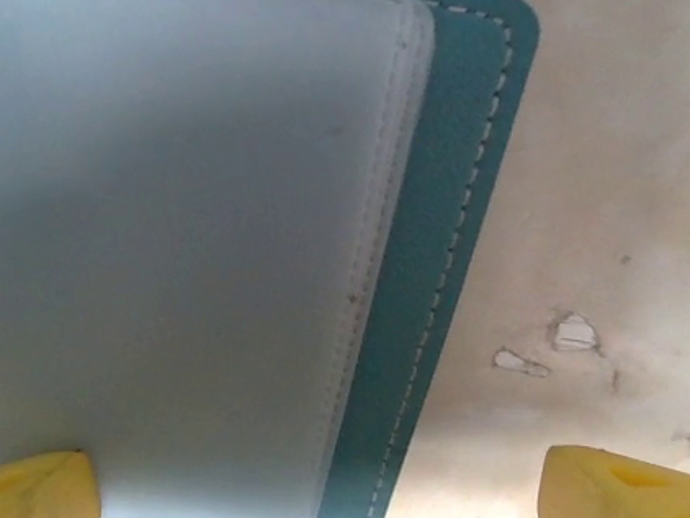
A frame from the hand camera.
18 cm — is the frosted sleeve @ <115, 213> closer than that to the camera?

yes

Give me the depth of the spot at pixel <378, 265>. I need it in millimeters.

90 mm

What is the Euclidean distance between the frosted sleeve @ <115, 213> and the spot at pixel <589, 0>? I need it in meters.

0.068 m

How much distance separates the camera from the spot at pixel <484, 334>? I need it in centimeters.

10.2 cm

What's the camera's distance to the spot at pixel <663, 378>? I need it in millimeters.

113 mm

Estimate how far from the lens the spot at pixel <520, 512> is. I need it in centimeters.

11.7 cm

